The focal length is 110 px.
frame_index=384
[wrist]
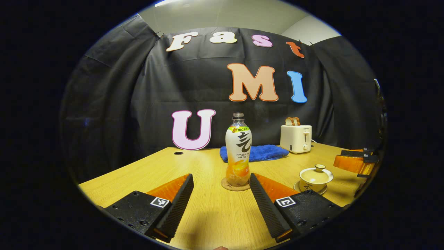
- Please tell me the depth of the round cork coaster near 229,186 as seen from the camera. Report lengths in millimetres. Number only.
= 250
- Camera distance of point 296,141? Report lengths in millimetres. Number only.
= 455
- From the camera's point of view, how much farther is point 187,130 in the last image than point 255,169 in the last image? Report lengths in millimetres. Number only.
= 340
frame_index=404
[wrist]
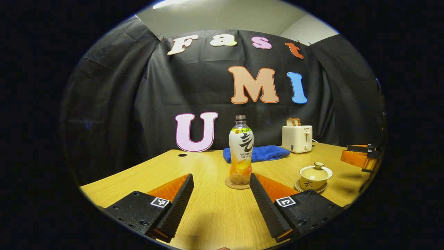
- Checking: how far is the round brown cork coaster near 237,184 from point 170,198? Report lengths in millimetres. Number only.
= 226
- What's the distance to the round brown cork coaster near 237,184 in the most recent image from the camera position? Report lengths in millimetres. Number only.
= 260
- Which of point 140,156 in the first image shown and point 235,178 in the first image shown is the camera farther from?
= point 140,156 in the first image shown
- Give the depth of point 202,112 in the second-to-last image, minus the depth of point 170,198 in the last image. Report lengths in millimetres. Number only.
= 611
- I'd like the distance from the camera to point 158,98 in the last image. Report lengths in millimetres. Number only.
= 665
